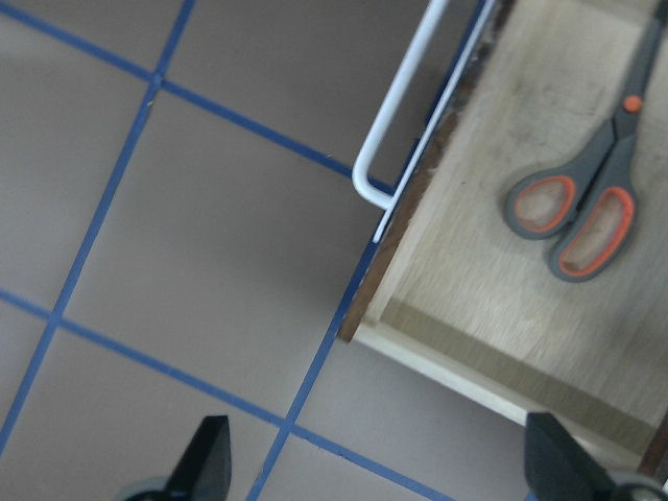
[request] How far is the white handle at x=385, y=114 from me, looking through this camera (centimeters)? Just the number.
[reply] 29.1
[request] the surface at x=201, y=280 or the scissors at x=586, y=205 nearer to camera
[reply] scissors at x=586, y=205
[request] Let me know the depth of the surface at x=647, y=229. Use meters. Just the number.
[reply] 0.315
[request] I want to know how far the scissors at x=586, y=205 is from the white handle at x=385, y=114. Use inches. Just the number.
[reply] 5.7
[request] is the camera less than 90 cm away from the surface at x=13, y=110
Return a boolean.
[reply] true
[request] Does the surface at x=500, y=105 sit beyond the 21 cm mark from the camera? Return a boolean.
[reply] true
